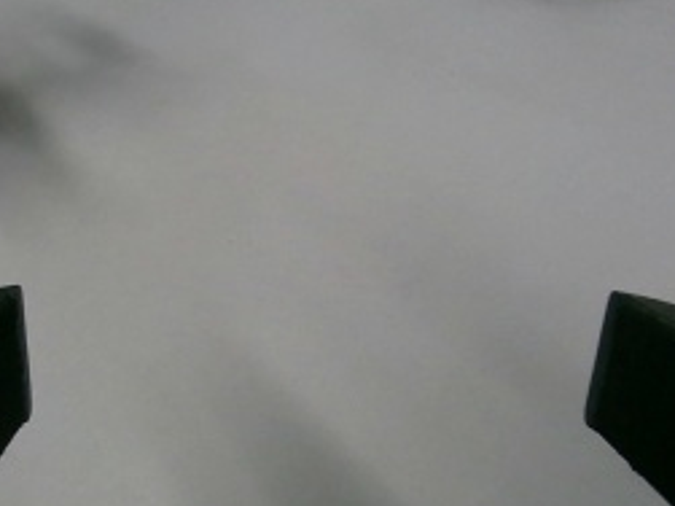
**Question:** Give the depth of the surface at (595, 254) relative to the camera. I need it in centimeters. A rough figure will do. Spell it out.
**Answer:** twenty centimetres

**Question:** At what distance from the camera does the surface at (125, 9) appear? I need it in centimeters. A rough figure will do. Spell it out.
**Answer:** thirty-eight centimetres

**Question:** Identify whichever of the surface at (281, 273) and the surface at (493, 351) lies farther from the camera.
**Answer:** the surface at (281, 273)

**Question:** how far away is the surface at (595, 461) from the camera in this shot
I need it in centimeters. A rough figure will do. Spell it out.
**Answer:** sixteen centimetres

